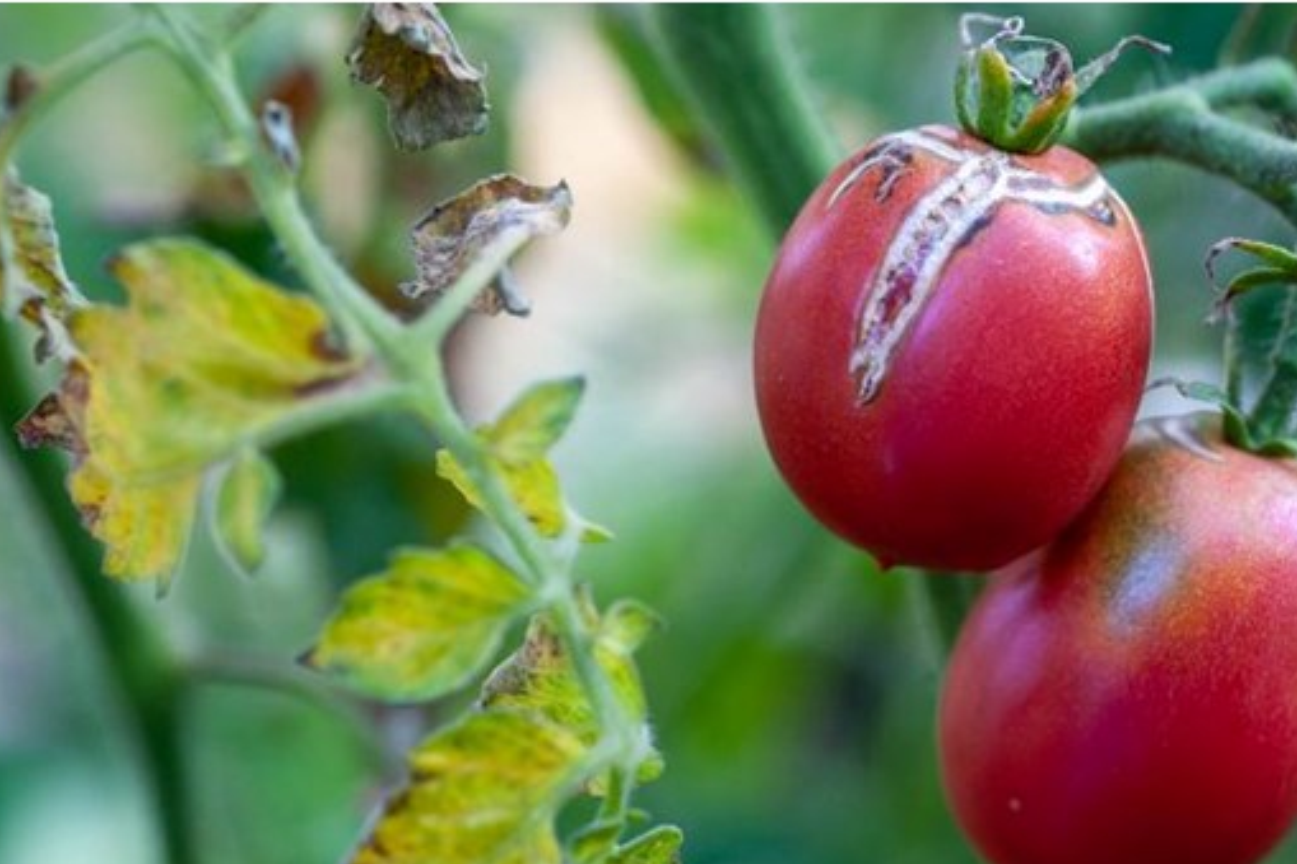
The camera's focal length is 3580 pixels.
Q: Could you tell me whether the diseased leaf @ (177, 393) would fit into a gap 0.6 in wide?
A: No
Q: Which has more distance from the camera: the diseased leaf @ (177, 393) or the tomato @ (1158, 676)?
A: The tomato
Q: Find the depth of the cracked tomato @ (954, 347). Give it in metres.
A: About 0.473 m
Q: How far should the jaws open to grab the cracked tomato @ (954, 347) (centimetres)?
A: About 5.2 cm
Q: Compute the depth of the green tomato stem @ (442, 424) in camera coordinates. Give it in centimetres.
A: About 43.1 cm
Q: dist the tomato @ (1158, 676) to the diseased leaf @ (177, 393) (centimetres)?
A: About 15.8 cm
